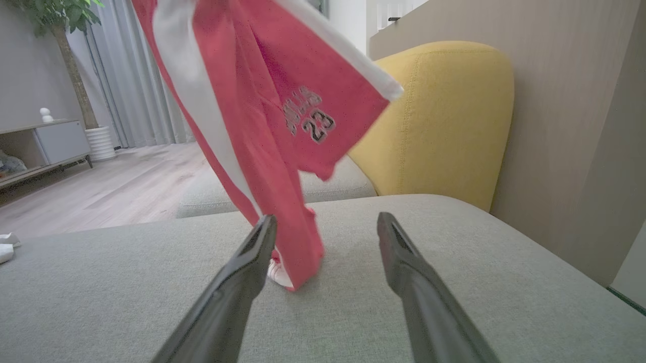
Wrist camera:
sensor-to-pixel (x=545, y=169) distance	57.1 centimeters
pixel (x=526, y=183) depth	62.4 centimeters
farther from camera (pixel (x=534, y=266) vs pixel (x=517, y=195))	pixel (x=517, y=195)
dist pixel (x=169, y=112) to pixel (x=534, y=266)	402.4 centimeters
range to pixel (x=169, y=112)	331.1 centimeters
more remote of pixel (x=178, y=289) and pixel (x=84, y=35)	pixel (x=84, y=35)
